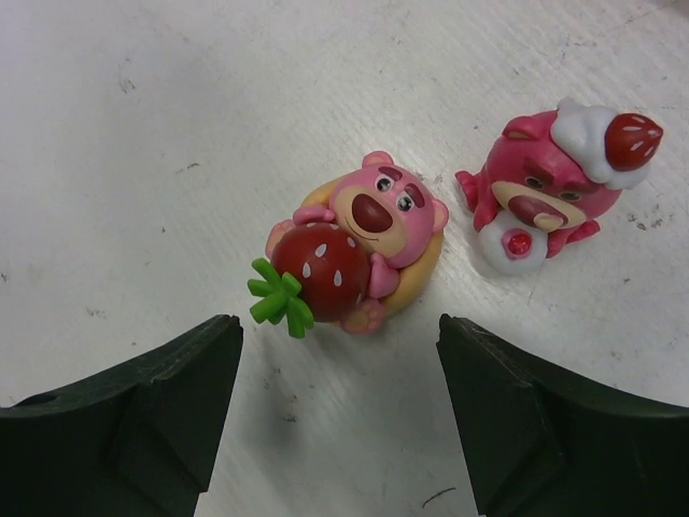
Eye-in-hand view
Sweeping your eyes across this photo in one direction, from which side, right or left, should you start so that the strawberry seen at (x=361, y=253) is seen before the cream-and-strawberry cap seen at (x=587, y=137)? left
Is the list [the strawberry seen at (x=361, y=253), the cream-and-strawberry cap seen at (x=587, y=137)] already sorted by image x from largest to smallest, with x growing rightward? no
A caption banner slides in from one edge of the photo. From which edge, bottom or top, must it come to cover the cream-and-strawberry cap seen at (x=587, y=137) before the strawberry seen at (x=361, y=253)? top
Which of the strawberry seen at (x=361, y=253) or the cream-and-strawberry cap seen at (x=587, y=137) sits with a smaller gap to the image's lower border? the strawberry
